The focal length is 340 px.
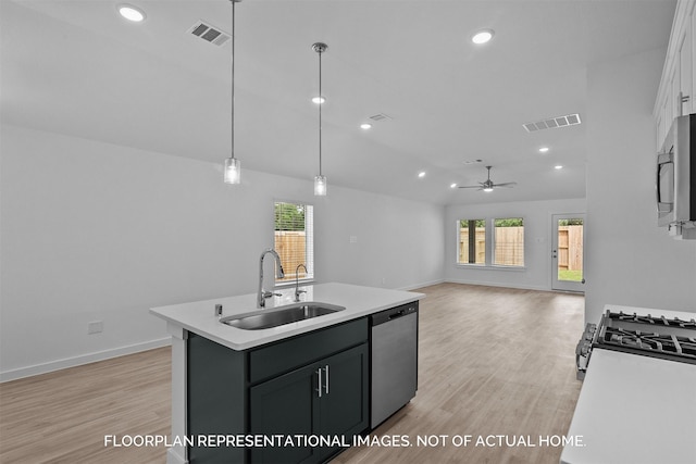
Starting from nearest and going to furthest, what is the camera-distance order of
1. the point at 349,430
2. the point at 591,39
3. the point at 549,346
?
the point at 349,430 < the point at 591,39 < the point at 549,346

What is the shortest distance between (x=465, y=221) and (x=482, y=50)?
7.89 meters

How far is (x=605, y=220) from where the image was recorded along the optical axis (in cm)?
315

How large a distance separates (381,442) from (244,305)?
1342mm

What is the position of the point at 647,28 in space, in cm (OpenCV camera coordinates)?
(224, -152, 257)

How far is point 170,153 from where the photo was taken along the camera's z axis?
14.3 ft

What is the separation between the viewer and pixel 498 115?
171 inches

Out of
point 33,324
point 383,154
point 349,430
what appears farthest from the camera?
point 383,154

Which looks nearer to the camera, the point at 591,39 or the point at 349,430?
the point at 349,430

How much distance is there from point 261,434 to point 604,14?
3.44m

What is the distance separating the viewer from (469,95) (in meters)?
3.71

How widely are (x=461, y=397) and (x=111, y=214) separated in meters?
4.17

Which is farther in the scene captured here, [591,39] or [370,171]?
[370,171]

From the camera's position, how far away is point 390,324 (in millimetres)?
2604

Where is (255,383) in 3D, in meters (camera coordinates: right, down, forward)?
(-0.46, 0.74, 1.69)

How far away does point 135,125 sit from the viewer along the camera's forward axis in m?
3.75

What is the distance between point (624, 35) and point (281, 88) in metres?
2.97

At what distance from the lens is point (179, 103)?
3633 millimetres

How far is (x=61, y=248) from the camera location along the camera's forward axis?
11.9ft

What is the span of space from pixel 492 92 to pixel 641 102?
127cm

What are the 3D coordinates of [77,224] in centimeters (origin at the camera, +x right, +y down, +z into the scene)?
(-292, -8, 372)

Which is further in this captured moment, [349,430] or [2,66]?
[2,66]

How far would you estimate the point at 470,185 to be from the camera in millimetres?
8852
